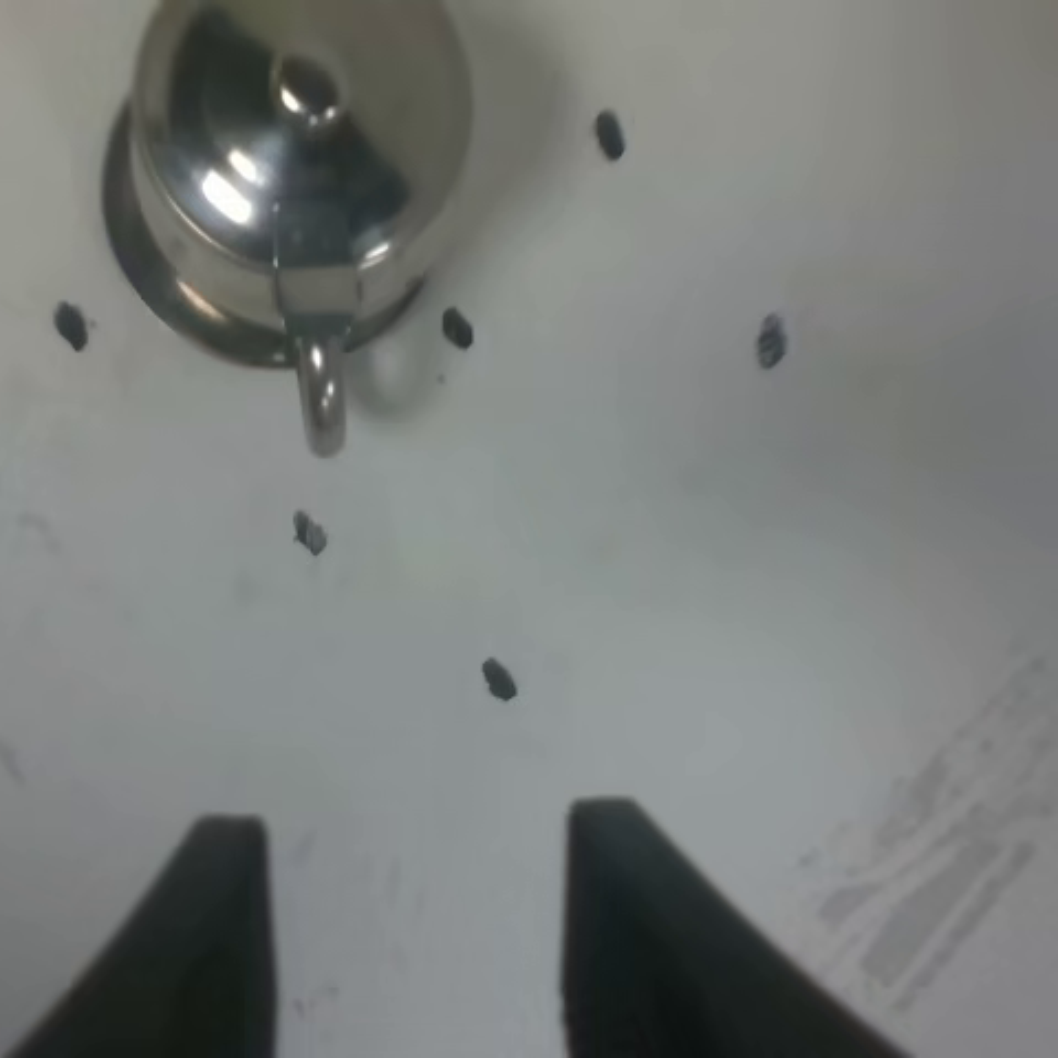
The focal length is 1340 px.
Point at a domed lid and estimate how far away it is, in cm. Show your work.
Position in the image: (267, 100)
Opposite edges: (135, 132), (468, 132)
Size in pixels = 468 - 135 = 333 px
Real size: about 7.6 cm
Distance from the camera = focal length * real size / size in pixels = 1340 * 7.6 / 333 = 30.6 cm
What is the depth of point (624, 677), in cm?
39.7
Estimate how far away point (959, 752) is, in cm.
41.2
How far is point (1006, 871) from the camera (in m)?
0.415
